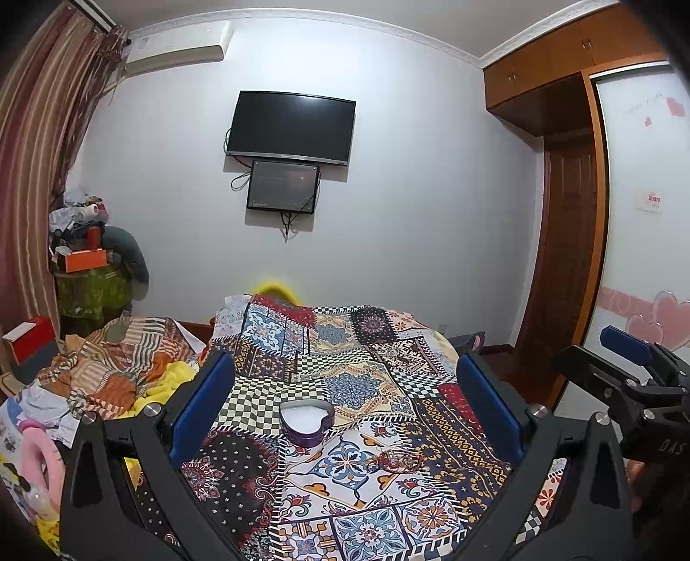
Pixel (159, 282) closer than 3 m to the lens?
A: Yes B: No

A: Yes

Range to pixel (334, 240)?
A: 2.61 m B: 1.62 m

B: 1.62 m

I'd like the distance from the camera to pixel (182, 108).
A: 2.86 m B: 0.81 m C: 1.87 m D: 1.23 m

D: 1.23 m

